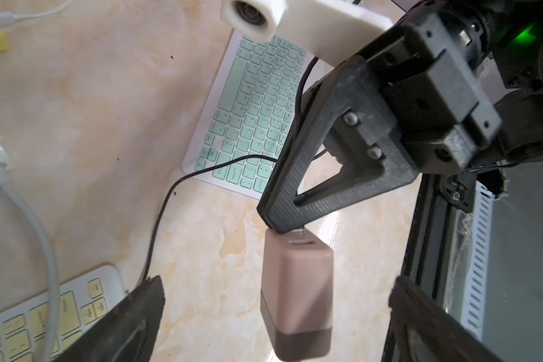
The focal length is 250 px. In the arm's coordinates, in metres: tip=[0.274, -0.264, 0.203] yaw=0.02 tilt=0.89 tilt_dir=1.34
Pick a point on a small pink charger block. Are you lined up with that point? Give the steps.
Small pink charger block: pixel (296, 300)
Going straight down, the gripper lands at: (221, 272)
Offset right in the picture ≈ 0.013 m
Offset up in the picture ≈ -0.004 m
Picture right, in the arm's axes = (cos(yaw), sin(yaw)) = (cos(0.02), sin(0.02)) = (1.000, 0.020)
Picture up, in the arm's axes = (-sin(yaw), cos(yaw)) = (-0.020, 1.000)
Move = offset right × picture right + offset up × picture up = 0.013 × (1.000, 0.020) + (-0.004) × (-0.020, 1.000) = (0.013, -0.004) m
Goal = tip + move = (0.274, -0.264) + (0.013, -0.004) = (0.287, -0.268) m
Length of the move = √(0.013² + (-0.004)²) = 0.014 m
Lined up (within 0.02 m)? 0.014 < 0.02, so yes
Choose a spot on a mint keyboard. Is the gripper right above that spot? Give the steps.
Mint keyboard: pixel (253, 104)
Going straight down, the gripper lands at: (221, 272)
Offset right in the picture ≈ 0.028 m
Offset up in the picture ≈ 0.196 m
Picture right, in the arm's axes = (cos(yaw), sin(yaw)) = (cos(0.02), sin(0.02)) = (1.000, 0.020)
Picture up, in the arm's axes = (-sin(yaw), cos(yaw)) = (-0.020, 1.000)
Move = offset right × picture right + offset up × picture up = 0.028 × (1.000, 0.020) + 0.196 × (-0.020, 1.000) = (0.024, 0.197) m
Goal = tip + move = (0.274, -0.264) + (0.024, 0.197) = (0.298, -0.067) m
Length of the move = √(0.024² + 0.197²) = 0.198 m
Lined up (within 0.02 m)? 0.198 ≥ 0.02, so no
